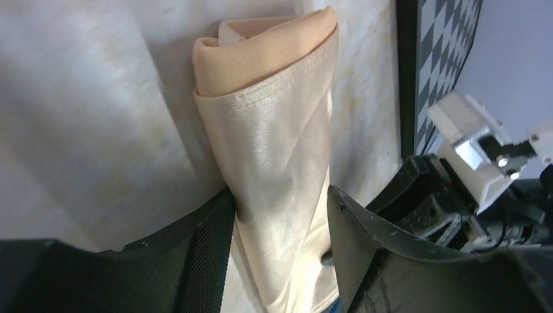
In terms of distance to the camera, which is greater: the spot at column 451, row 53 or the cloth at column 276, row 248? The spot at column 451, row 53.
